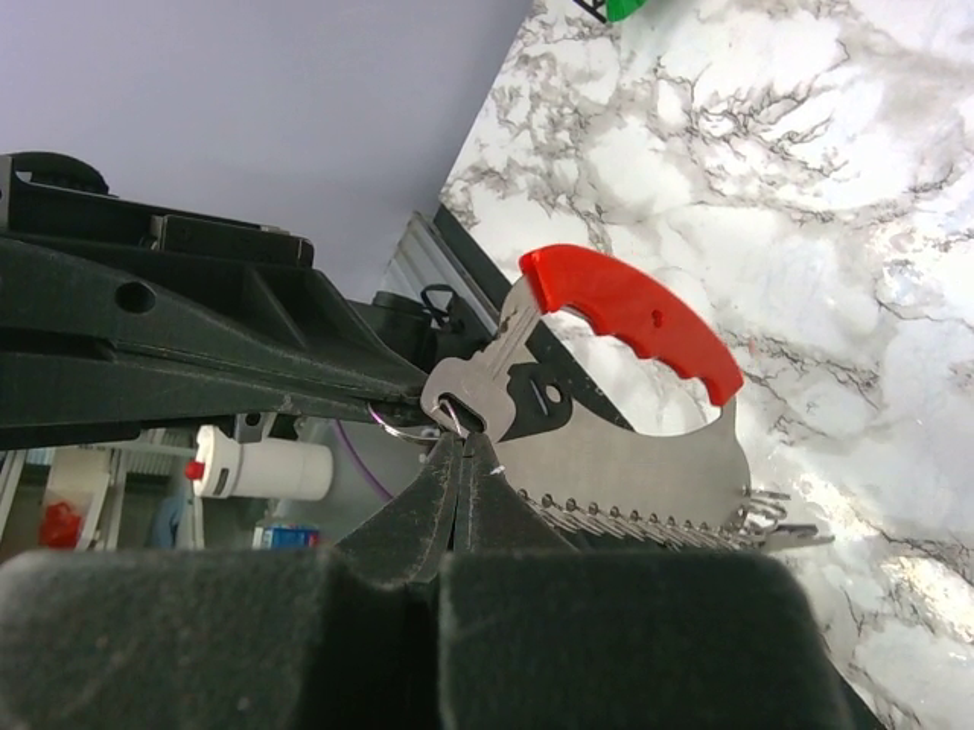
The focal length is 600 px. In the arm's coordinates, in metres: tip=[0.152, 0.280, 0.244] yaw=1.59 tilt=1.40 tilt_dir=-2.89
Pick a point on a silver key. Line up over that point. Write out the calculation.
Silver key: at (475, 380)
Going straight down, the gripper lands at: (873, 525)
Error right in the picture ≈ -0.011 m
Error up in the picture ≈ 0.024 m
Picture right, in the arm's axes = (cos(yaw), sin(yaw)) = (cos(1.59), sin(1.59)) = (-0.019, 1.000)
Picture up, in the arm's axes = (-sin(yaw), cos(yaw)) = (-1.000, -0.019)
Move = error right × picture right + error up × picture up = -0.011 × (-0.019, 1.000) + 0.024 × (-1.000, -0.019) = (-0.024, -0.011) m
Goal = tip + move = (0.152, 0.280) + (-0.024, -0.011) = (0.128, 0.269) m
Length of the move = √((-0.024)² + (-0.011)²) = 0.026 m
Lined up to begin with (within 0.02 m)? 0.026 ≥ 0.02, so no
